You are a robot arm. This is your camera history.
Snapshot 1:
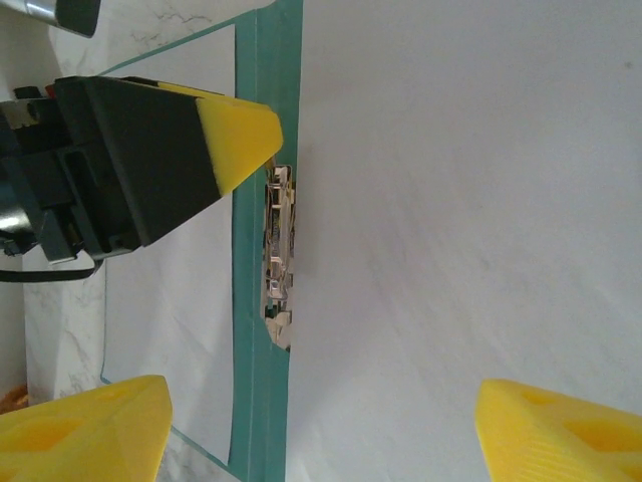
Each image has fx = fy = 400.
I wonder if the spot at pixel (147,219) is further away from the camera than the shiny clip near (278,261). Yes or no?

No.

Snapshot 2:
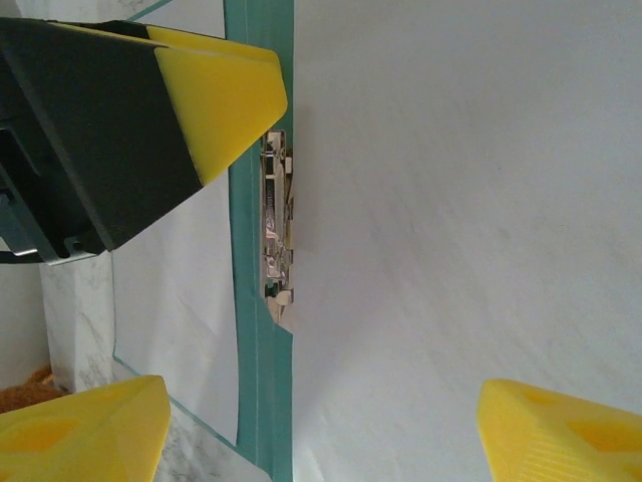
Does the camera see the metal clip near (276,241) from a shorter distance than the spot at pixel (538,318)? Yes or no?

No.

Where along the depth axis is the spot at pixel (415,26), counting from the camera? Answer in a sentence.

In camera coordinates, the spot at pixel (415,26) has a depth of 0.151 metres.

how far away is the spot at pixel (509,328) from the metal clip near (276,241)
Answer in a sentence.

Going straight from the metal clip near (276,241) to the spot at pixel (509,328) covers 0.116 metres.

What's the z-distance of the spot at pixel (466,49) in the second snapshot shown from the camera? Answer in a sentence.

Judging by eye, the spot at pixel (466,49) in the second snapshot shown is 0.140 metres from the camera.

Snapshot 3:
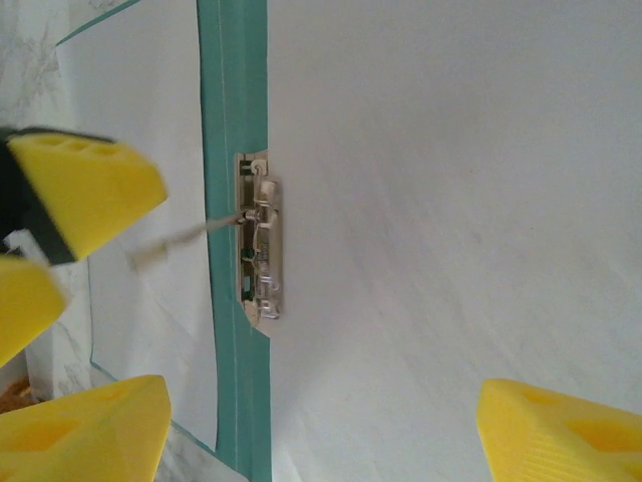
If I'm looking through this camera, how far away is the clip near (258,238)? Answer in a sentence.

The distance from the camera to the clip near (258,238) is 0.207 metres.

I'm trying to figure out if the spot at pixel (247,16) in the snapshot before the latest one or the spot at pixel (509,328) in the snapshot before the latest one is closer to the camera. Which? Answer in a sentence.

Comparing the spot at pixel (247,16) in the snapshot before the latest one with the spot at pixel (509,328) in the snapshot before the latest one, the nearer to the camera is the spot at pixel (509,328) in the snapshot before the latest one.

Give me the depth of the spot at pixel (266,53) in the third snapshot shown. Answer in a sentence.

The depth of the spot at pixel (266,53) in the third snapshot shown is 0.194 metres.

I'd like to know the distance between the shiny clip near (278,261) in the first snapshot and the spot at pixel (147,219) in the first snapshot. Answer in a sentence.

As the crow flies, the shiny clip near (278,261) in the first snapshot to the spot at pixel (147,219) in the first snapshot is 0.082 metres.

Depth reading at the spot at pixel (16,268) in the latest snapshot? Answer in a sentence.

The estimated depth of the spot at pixel (16,268) in the latest snapshot from the camera is 0.093 metres.

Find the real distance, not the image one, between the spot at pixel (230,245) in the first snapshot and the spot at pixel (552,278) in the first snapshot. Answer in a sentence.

From the spot at pixel (230,245) in the first snapshot to the spot at pixel (552,278) in the first snapshot it is 0.191 metres.

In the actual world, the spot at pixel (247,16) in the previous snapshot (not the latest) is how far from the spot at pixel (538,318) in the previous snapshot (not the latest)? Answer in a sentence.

distance from the spot at pixel (247,16) in the previous snapshot (not the latest) to the spot at pixel (538,318) in the previous snapshot (not the latest) is roughly 0.206 metres

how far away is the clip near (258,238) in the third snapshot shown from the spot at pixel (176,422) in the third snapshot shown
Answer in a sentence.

The distance of the spot at pixel (176,422) in the third snapshot shown from the clip near (258,238) in the third snapshot shown is about 0.193 metres.

